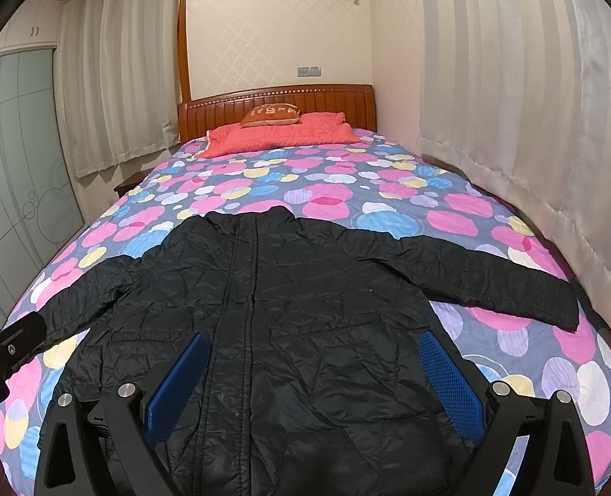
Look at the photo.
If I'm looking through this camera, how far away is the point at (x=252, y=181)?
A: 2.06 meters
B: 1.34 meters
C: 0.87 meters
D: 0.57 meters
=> C
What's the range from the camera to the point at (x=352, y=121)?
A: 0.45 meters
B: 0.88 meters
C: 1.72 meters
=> C
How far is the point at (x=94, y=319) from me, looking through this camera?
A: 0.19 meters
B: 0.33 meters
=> B
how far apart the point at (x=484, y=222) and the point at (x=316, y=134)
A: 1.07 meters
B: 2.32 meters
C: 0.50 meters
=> A
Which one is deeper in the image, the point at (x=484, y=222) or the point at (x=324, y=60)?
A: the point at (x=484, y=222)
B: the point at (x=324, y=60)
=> B
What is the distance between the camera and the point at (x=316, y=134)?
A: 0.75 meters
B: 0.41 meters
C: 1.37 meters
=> C
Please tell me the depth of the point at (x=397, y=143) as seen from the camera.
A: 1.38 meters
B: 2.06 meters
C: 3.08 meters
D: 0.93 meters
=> A
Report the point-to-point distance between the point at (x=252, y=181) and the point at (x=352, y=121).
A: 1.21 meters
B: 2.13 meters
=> A
